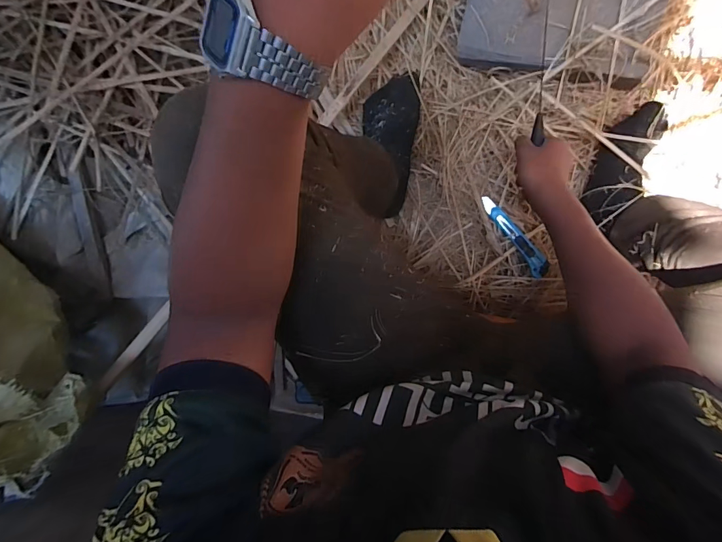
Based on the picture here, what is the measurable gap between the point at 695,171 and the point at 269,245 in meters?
0.76

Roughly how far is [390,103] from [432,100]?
0.256 feet

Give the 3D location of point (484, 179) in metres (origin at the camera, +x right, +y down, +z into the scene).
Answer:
(0.215, -0.158, 0.682)

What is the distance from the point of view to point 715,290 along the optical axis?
36.4 centimetres

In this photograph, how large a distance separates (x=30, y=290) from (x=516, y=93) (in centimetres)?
82.3

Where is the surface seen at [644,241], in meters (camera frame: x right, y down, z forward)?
(0.396, -0.042, 0.535)

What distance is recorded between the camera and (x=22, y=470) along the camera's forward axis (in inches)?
18.51

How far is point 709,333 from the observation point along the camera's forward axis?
13.75 inches

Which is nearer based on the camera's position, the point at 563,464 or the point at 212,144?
the point at 212,144

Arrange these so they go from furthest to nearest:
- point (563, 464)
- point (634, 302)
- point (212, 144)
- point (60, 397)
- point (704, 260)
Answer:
point (60, 397) → point (704, 260) → point (634, 302) → point (563, 464) → point (212, 144)

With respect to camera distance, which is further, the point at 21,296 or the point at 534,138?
the point at 21,296

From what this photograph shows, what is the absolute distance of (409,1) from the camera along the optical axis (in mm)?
697

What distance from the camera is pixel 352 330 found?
0.39 metres

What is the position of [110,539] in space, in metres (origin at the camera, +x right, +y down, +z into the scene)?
(-0.133, 0.144, 0.232)

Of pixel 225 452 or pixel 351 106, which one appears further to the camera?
pixel 351 106

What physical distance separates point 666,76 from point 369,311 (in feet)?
2.03

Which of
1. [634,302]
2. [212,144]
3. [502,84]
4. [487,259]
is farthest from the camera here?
[487,259]

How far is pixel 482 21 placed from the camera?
0.61 meters

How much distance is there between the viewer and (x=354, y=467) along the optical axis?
0.29 meters

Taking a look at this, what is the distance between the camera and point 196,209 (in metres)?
0.26

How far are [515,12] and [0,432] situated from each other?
85.9 centimetres

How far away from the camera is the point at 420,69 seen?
0.72 metres

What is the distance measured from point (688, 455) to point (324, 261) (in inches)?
11.46
